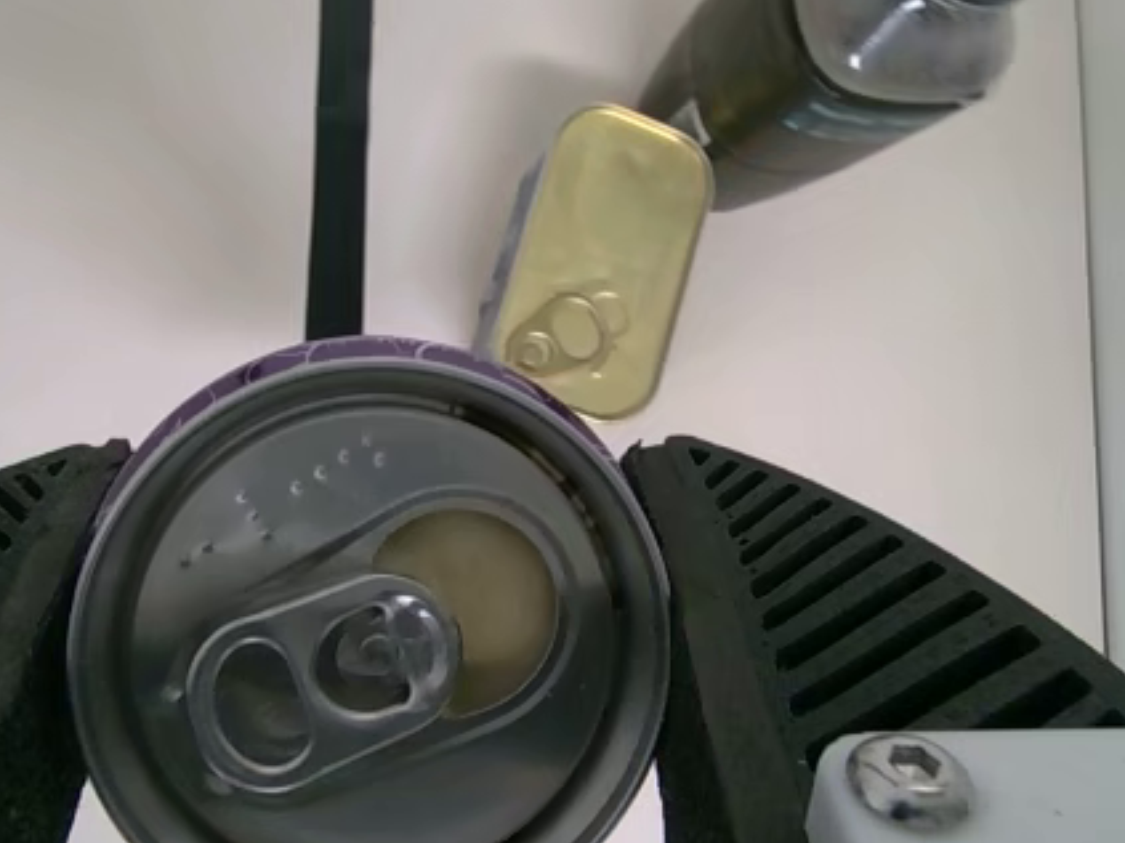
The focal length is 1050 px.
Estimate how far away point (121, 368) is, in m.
0.341
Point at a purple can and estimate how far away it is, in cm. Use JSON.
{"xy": [378, 647], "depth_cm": 9.3}
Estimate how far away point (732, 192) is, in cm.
36.4
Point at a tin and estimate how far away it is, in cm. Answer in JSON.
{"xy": [605, 259], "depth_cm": 33.3}
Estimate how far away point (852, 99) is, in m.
0.282
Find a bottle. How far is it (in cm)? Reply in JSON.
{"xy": [804, 59], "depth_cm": 27.9}
